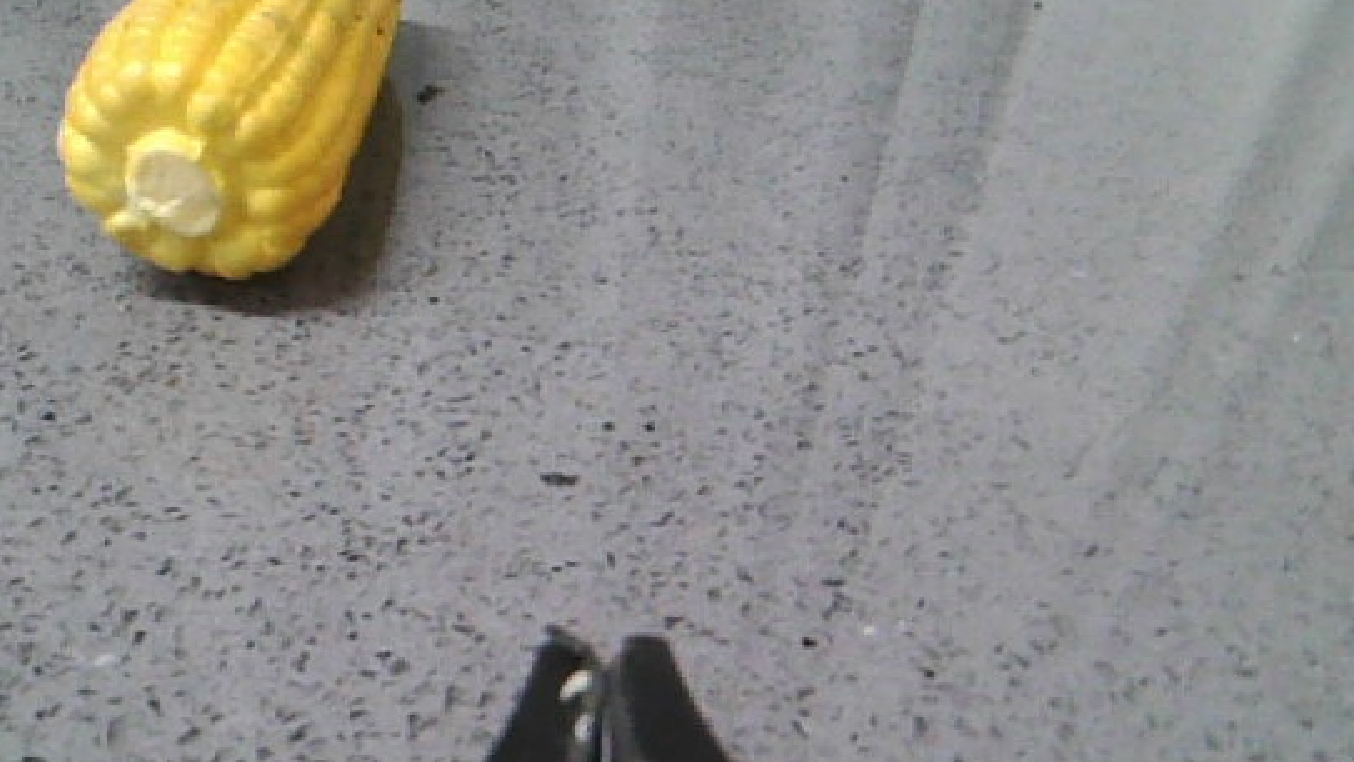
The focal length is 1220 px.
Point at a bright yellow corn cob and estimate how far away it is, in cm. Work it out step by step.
Location: (221, 98)
Endpoints: (113, 20), (367, 117)
Size in pixels = √((367 - 113)² + (117 - 20)²) = 272 px
True size ≈ 5.1 cm
Depth = focal length × true size / size in pixels = 1220 × 5.1 / 272 = 22.9 cm
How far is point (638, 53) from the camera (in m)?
0.367
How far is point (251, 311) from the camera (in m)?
0.237
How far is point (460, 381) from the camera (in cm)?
22.8
